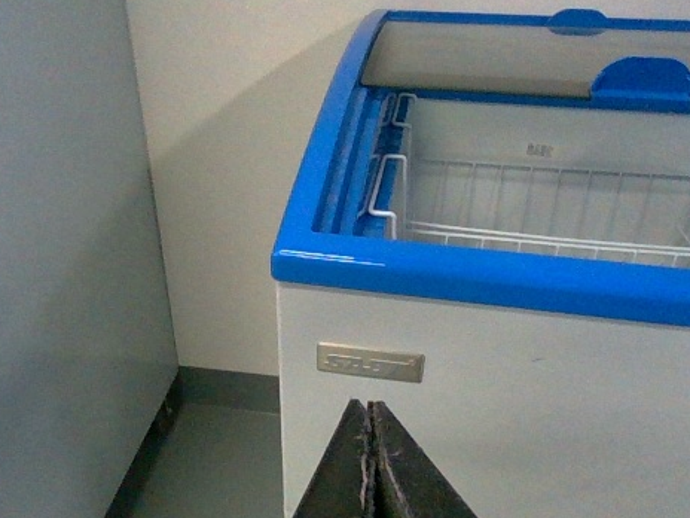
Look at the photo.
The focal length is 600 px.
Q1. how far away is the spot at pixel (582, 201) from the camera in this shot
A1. 89.1 cm

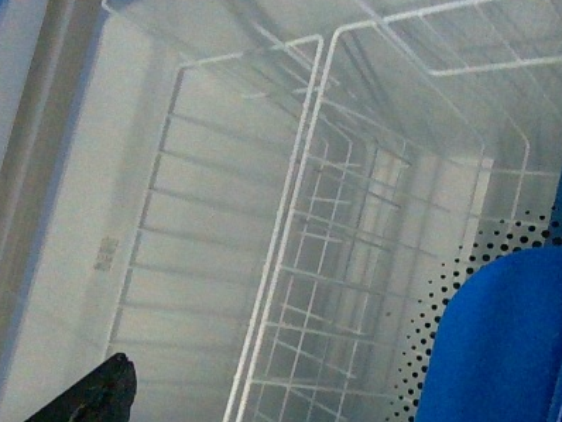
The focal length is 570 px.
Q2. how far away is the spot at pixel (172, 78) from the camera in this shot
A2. 58.6 cm

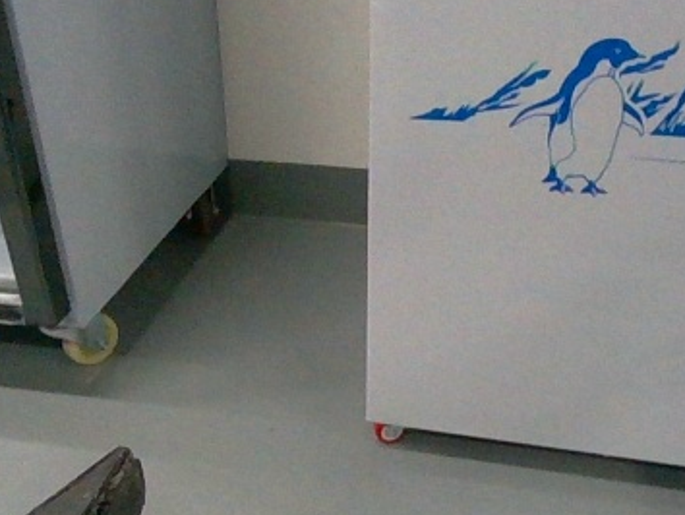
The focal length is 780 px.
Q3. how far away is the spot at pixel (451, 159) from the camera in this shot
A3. 62.9 cm

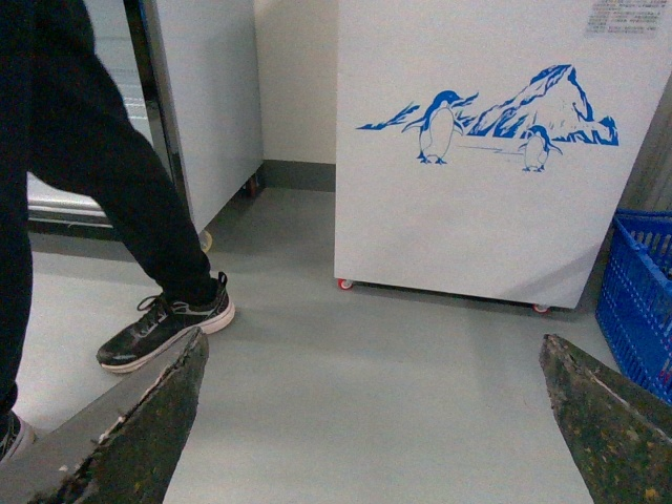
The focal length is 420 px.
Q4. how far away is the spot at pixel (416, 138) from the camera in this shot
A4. 74.7 cm

